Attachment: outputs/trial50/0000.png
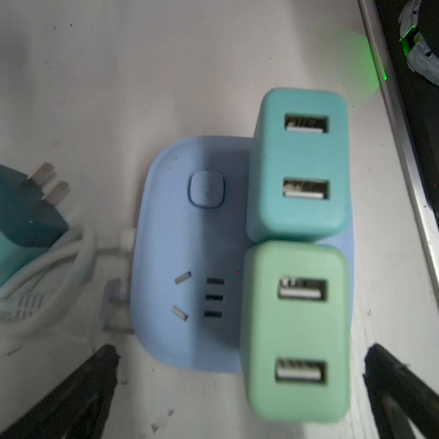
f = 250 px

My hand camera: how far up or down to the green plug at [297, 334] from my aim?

up: 0.034 metres

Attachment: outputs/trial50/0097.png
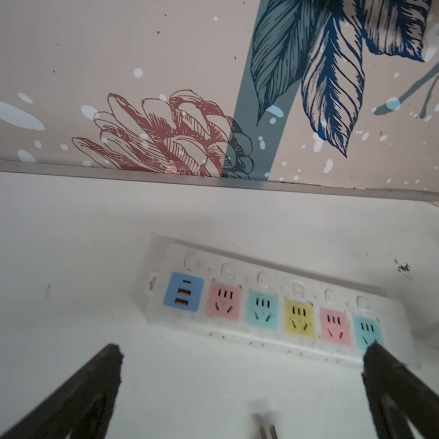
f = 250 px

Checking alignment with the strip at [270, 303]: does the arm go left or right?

right

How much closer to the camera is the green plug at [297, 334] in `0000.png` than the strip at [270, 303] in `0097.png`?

0.208 metres

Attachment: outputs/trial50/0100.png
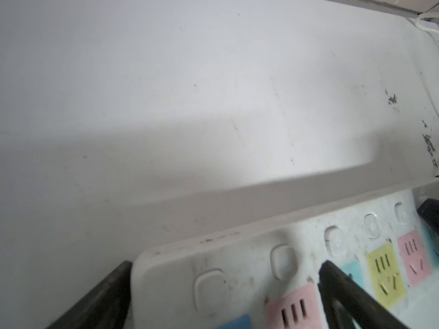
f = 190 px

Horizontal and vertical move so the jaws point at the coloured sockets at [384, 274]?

right: 0.110 metres, down: 0.035 metres

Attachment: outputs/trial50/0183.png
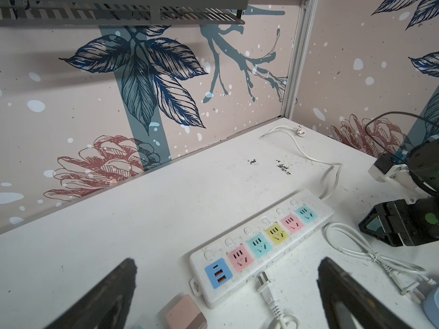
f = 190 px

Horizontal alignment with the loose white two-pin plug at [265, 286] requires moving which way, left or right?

right

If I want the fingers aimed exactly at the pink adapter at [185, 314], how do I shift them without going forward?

left: 0.053 metres, down: 0.202 metres

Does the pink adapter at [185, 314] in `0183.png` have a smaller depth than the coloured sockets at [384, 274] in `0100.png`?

no

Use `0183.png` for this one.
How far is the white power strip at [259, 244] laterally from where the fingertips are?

right: 0.063 metres

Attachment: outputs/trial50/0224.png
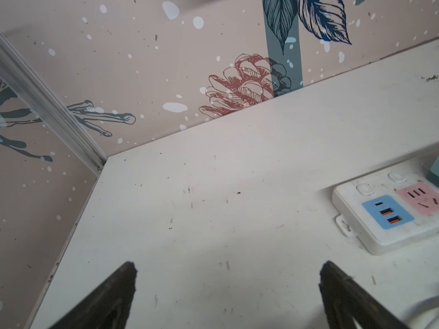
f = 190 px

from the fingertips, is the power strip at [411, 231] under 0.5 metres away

yes

